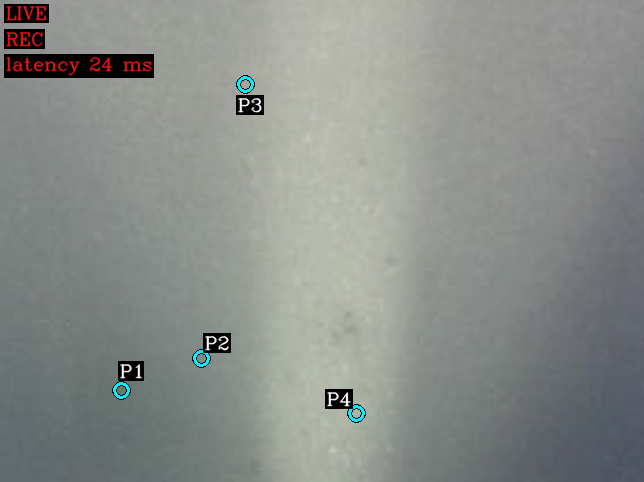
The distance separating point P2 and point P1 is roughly 16mm.
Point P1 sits 197mm from the camera.
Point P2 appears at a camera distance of 197mm.
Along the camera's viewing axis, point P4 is 201mm out.
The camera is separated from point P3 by 192mm.
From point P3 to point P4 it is 64mm.
